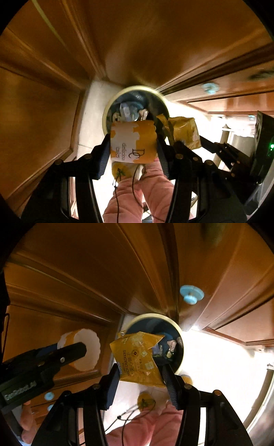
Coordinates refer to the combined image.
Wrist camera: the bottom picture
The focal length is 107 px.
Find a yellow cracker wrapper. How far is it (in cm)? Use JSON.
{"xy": [137, 358], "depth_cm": 11.3}
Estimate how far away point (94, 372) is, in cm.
49.9
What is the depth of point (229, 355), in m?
0.401
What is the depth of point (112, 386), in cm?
8.3
